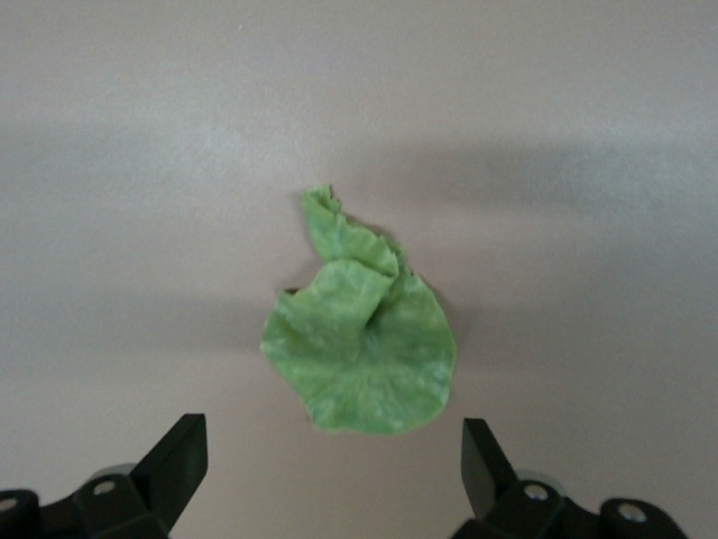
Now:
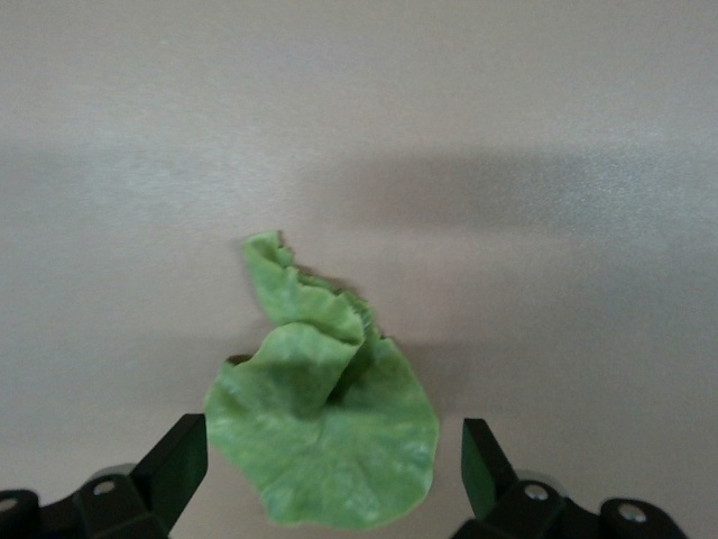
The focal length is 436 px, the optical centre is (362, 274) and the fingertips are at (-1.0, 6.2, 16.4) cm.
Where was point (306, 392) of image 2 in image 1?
[349, 318]
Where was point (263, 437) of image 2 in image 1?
[311, 355]
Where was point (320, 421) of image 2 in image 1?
[359, 343]
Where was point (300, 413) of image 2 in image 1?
[343, 336]
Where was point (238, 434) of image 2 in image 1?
[291, 352]
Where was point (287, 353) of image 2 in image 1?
[336, 284]
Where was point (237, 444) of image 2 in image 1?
[290, 360]
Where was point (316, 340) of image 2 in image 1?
[360, 274]
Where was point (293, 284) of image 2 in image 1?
[342, 227]
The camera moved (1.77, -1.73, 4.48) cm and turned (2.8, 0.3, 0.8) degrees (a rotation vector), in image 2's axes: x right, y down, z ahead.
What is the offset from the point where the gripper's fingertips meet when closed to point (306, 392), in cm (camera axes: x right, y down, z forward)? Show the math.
Same point in image 1: (349, 318)
Lens distortion: small
With the camera's turn undone = (349, 318) rotated by (-2.8, -0.3, -0.8) degrees = (347, 340)
Disparity in y = 340 − 392 = -52 px
Pixels from centre = 340 − 274 = 66 px
Depth = (focal length × move down − pixels from centre × move ahead) ÷ disparity = (436 × (-1.73) − 66 × 4.48) ÷ (-52) = (-754.28 − 295.68) ÷ (-52) = -1049.96 ÷ (-52) = 20.2 cm
Right of the camera = (x − centre x) × depth ÷ focal length = (306 − 362) × 20.2 ÷ 436 = -2.6 cm
Down from the camera = (y − centre y) × depth ÷ focal length = (392 − 274) × 20.2 ÷ 436 = 5.5 cm
From the fingertips = (right, down, depth) − fingertips = (-2.6, 5.5, 20.2) − (-1.0, 6.2, 16.4) = (-1.6, -0.7, 3.8) cm
Between the fingers? no
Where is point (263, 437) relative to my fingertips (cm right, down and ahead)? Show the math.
Same point in image 1: (311, 355)
Lens distortion: small
With the camera's turn undone = (311, 355) rotated by (-2.8, -0.3, -0.8) degrees = (309, 378)
Disparity in y = 378 − 437 = -59 px
Pixels from centre = 378 − 274 = 104 px
Depth = (focal length × move down − pixels from centre × move ahead) ÷ disparity = (436 × (-1.73) − 104 × 4.48) ÷ (-59) = (-754.28 − 465.92) ÷ (-59) = -1220.2 ÷ (-59) = 20.7 cm
Right of the camera = (x − centre x) × depth ÷ focal length = (263 − 362) × 20.7 ÷ 436 = -4.7 cm
Down from the camera = (y − centre y) × depth ÷ focal length = (437 − 274) × 20.7 ÷ 436 = 7.7 cm
From the fingertips = (right, down, depth) − fingertips = (-4.7, 7.7, 20.7) − (-1.0, 6.2, 16.4) = (-3.7, 1.5, 4.3) cm
Between the fingers? no
